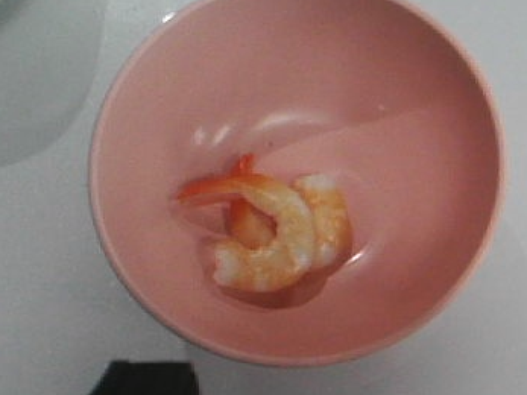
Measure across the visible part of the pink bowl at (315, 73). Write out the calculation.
Real span ≈ 13.6 cm
Edges: (90, 171), (503, 171)
Apparent span = 503 - 90 = 413 px
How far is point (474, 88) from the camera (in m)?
0.259
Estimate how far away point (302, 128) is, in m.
0.302
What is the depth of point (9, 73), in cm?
32.0
